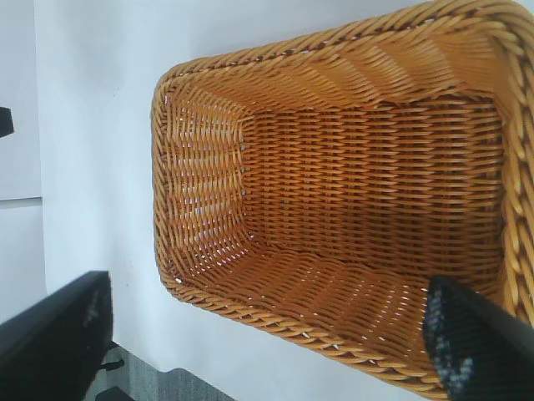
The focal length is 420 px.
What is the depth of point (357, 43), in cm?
22.5
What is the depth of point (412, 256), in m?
0.291
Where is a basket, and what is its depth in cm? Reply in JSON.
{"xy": [338, 166], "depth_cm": 32.6}
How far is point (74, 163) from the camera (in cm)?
61.8
